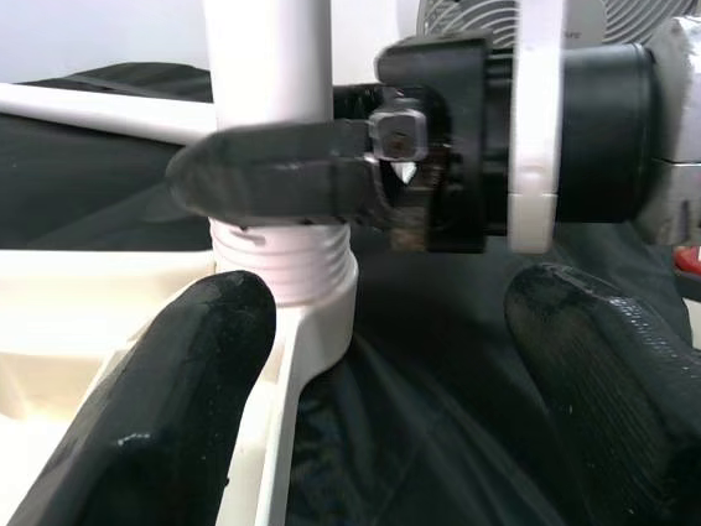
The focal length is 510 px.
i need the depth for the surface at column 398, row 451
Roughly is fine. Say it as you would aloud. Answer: Fifteen centimetres.
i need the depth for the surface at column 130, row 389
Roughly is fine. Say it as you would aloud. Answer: Six centimetres.
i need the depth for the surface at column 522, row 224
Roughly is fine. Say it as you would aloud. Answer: Eleven centimetres.
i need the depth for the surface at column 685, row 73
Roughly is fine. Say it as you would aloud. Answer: Ten centimetres.
